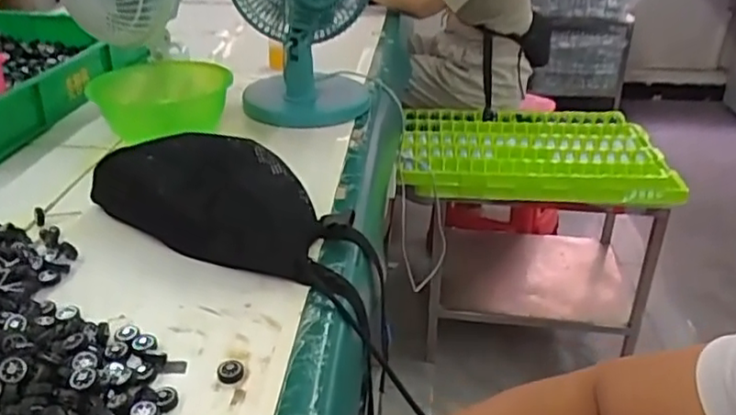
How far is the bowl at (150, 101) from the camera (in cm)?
90.5
